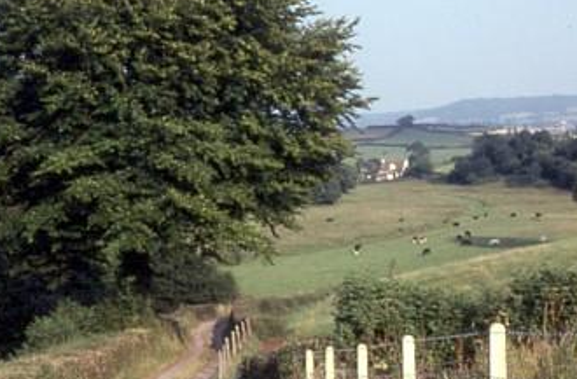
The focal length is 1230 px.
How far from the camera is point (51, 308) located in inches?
1871

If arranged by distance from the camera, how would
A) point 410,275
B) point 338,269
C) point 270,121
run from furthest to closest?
point 338,269 > point 410,275 > point 270,121

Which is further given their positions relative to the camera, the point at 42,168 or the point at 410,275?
the point at 410,275

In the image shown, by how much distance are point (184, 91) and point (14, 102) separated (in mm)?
5225

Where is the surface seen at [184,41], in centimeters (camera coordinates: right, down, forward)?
(-299, -427, 3533)

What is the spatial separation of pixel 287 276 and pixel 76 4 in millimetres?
39049

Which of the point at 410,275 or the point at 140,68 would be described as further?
the point at 410,275

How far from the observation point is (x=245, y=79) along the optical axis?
3615 cm

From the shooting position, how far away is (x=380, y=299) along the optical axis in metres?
23.8

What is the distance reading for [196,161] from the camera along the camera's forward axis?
35.1m

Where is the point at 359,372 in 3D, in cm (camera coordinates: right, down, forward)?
(82, 212, 1419)

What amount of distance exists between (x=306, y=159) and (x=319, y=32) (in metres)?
4.03

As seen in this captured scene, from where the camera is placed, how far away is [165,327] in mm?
44543

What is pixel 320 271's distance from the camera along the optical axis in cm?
6884

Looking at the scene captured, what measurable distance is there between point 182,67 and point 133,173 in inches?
133

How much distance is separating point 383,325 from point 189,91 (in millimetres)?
13626

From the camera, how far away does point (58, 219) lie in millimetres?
35555

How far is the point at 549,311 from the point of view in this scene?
1988cm

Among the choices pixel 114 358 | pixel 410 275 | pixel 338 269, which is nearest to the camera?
pixel 114 358

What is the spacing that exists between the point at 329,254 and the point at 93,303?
38998 mm

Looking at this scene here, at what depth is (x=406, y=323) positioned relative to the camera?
23346 millimetres

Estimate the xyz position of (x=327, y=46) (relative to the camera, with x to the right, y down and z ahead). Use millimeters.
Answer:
(1216, -4470, 38697)
